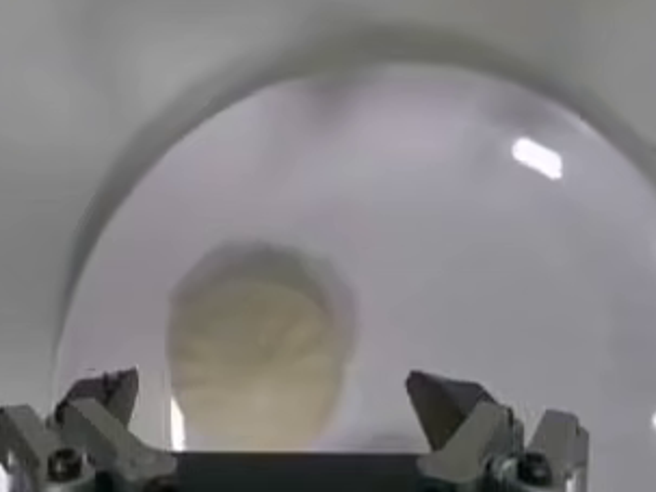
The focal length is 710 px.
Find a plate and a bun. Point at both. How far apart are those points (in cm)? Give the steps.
Plate: at (518, 293), depth ≈ 34.9 cm
Bun: at (260, 343), depth ≈ 33.9 cm
Offset across the image ≈ 12.9 cm
Depth offset = 34.9 − 33.9 = 1.0 cm
Total distance = √(offset across the image² + depth offset²) = √(12.9² + 1.0²) = 12.9 cm
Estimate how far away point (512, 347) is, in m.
0.35
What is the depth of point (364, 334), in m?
0.34
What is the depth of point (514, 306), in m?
0.35
